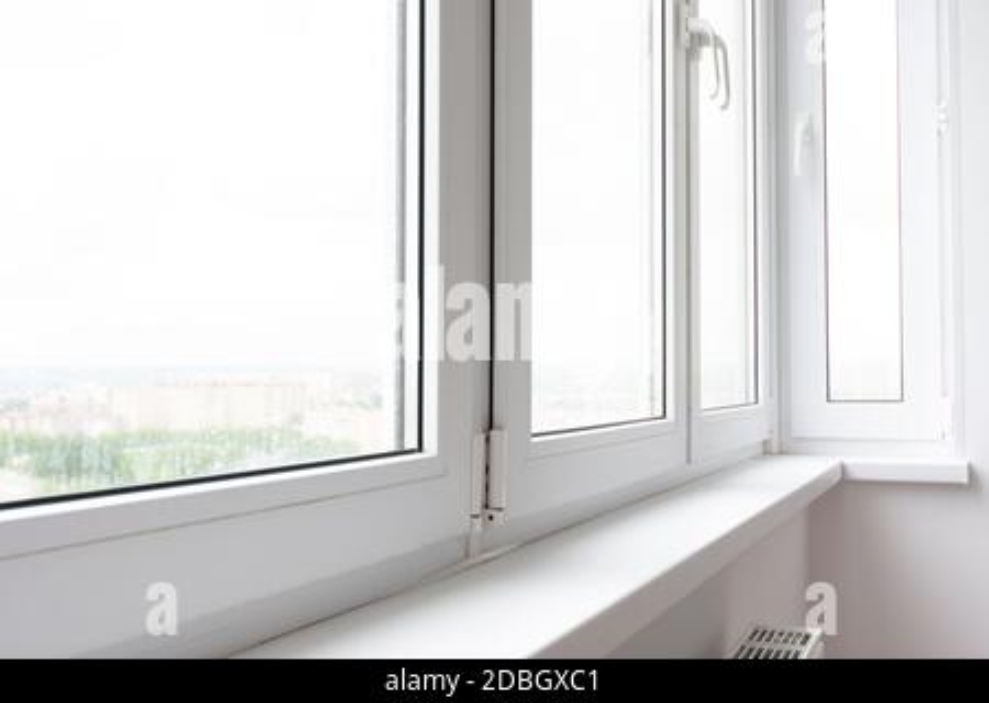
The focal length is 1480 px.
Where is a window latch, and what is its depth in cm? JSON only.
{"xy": [717, 56], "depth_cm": 203.7}
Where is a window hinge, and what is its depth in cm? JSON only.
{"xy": [489, 480], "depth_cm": 139.2}
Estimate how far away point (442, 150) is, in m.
1.331
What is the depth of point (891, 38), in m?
2.345
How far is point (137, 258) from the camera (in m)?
1.113
